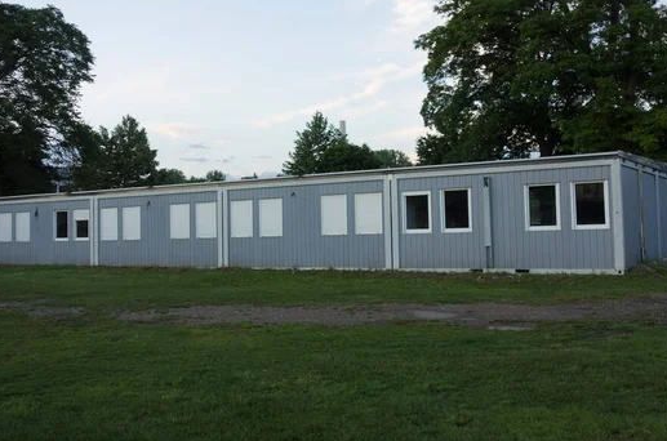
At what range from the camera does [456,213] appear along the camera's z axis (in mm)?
19175

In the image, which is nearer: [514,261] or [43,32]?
[514,261]

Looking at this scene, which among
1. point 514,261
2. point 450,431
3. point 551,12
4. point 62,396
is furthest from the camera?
point 551,12

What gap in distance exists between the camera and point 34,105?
130 feet

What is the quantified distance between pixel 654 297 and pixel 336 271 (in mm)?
9932

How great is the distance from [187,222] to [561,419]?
20753 millimetres

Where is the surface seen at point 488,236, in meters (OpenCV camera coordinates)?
(4.31, 0.45, 18.51)

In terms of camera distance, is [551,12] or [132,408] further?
[551,12]

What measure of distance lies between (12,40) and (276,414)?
39.1 metres

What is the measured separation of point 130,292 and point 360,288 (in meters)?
5.49

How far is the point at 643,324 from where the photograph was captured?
9.27 meters

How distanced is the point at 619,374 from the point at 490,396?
1.44 metres

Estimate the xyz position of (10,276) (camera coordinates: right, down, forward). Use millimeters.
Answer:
(-11059, 1927, 22913)

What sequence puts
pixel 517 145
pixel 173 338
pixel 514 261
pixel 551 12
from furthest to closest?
pixel 517 145 > pixel 551 12 > pixel 514 261 > pixel 173 338

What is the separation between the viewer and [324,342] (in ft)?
27.1

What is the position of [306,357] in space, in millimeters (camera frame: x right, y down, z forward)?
(-297, 1508, 7297)

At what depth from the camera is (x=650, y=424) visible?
4.67 m

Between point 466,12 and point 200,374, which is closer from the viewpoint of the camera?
point 200,374

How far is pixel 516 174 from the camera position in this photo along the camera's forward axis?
18200 mm

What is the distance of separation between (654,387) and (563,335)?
9.20ft

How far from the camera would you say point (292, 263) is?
71.7ft

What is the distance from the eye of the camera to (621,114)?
94.6 feet

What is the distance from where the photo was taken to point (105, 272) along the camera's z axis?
77.1 ft
